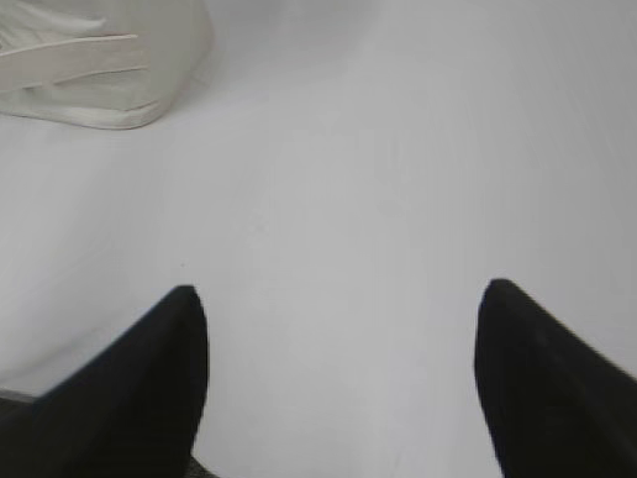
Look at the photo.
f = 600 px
| farther of the surface at (295, 25) and the bag located at (75, 30) | surface at (295, 25) |
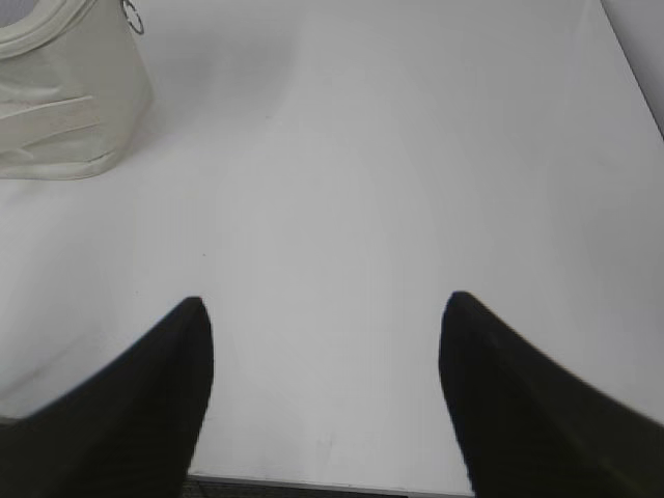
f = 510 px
| farther of the surface at (138, 241) and the surface at (589, 366) | surface at (138, 241) |
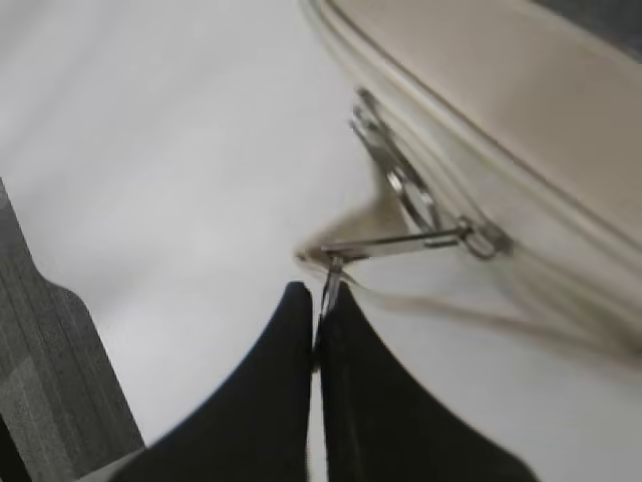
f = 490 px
| farther of the surface at (315, 93) and the surface at (91, 134) | surface at (91, 134) |
